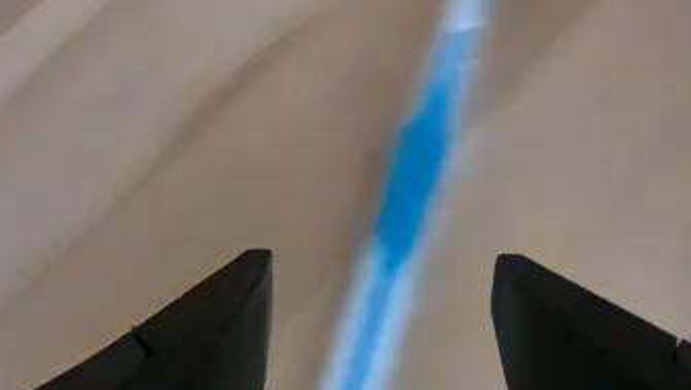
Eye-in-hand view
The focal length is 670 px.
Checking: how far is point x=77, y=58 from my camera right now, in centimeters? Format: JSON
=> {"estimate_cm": 15.2}
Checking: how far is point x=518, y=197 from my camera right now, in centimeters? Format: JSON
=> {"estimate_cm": 17.9}
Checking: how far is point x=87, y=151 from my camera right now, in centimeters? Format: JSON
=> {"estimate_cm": 15.3}
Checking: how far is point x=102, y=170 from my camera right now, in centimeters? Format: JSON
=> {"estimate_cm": 15.4}
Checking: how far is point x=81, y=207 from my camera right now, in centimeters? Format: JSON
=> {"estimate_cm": 15.3}
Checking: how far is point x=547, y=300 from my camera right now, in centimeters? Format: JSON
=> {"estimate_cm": 8.8}
